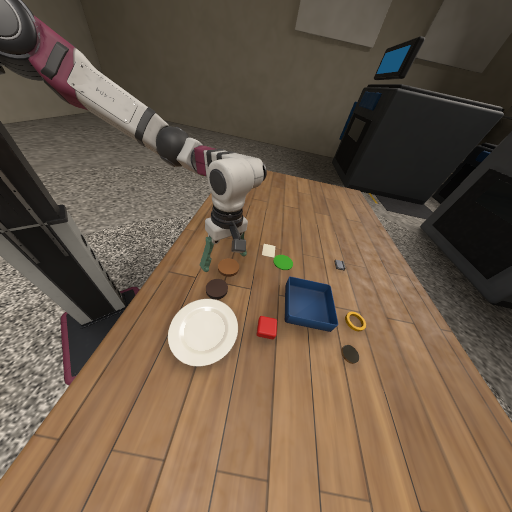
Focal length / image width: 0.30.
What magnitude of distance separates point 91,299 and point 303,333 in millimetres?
1028

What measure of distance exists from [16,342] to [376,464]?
1.806 meters

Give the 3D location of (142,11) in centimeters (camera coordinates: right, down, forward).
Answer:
(-248.2, -534.7, 394.4)

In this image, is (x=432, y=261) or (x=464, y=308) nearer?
(x=464, y=308)

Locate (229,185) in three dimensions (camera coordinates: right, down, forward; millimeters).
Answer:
(-45, -119, 304)

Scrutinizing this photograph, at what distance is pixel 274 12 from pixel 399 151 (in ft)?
12.691

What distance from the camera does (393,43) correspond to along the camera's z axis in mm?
3775

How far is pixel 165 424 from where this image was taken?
335 millimetres

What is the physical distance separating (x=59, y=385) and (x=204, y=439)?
1210 millimetres

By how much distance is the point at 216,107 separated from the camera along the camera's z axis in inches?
193.41

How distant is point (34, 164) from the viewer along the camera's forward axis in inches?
97.73

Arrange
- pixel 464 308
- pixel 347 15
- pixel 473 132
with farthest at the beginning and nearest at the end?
pixel 347 15 → pixel 473 132 → pixel 464 308

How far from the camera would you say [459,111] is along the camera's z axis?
2.741 metres

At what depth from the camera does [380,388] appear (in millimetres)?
436

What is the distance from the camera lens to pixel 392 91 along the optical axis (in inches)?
108.34

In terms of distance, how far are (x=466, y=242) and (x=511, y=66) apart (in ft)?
16.064

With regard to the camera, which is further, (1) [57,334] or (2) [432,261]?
(2) [432,261]

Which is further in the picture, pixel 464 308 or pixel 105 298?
pixel 464 308

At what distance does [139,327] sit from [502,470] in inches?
32.79

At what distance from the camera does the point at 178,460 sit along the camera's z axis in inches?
12.12

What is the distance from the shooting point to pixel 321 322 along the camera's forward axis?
0.486 metres

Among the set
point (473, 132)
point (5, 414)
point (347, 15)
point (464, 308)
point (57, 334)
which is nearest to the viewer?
point (5, 414)

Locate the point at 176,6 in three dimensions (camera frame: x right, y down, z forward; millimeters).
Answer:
(-1690, -5304, 3834)
